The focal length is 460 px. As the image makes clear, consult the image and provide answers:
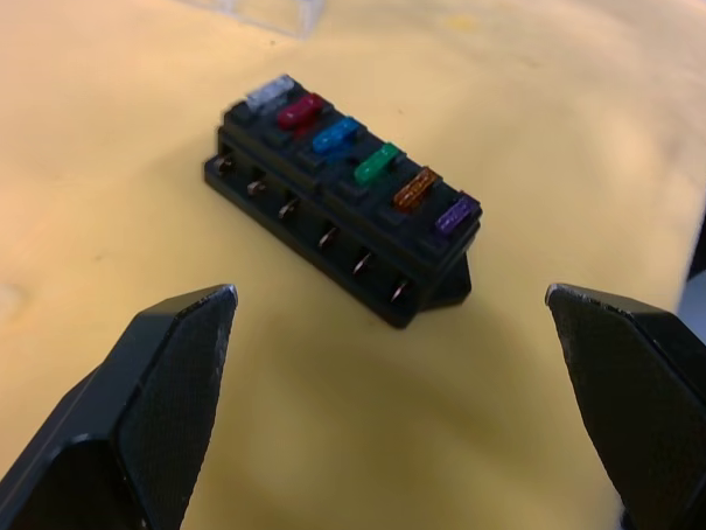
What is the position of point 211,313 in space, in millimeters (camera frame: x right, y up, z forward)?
(-28, -9, 88)

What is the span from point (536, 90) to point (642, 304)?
0.740 feet

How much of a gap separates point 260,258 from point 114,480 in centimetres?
11.4

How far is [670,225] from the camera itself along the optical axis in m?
0.219

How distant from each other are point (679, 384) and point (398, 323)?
9.7cm

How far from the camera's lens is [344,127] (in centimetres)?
15.7

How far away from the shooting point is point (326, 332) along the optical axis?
0.157 meters

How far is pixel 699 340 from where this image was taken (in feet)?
0.223

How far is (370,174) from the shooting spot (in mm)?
147

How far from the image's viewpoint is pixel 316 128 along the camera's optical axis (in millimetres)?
160

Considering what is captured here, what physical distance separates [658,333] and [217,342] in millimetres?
77

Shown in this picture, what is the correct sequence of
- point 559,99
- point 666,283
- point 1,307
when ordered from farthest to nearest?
point 559,99 > point 666,283 > point 1,307

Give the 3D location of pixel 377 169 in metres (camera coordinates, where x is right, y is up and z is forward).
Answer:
(0.008, 0.031, 0.149)

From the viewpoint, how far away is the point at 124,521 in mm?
60

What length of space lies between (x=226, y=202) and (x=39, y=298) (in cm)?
7.1

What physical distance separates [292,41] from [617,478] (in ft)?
0.795

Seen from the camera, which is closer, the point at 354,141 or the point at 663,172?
the point at 354,141

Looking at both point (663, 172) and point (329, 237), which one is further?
point (663, 172)

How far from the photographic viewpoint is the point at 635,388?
72 millimetres

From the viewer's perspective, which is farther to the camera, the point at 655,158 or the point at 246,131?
the point at 655,158

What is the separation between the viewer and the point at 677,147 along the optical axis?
0.261 m

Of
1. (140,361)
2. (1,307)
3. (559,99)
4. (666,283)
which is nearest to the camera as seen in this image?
(140,361)

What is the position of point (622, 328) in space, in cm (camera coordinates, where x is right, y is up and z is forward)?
(4.5, -1.1, 7.6)
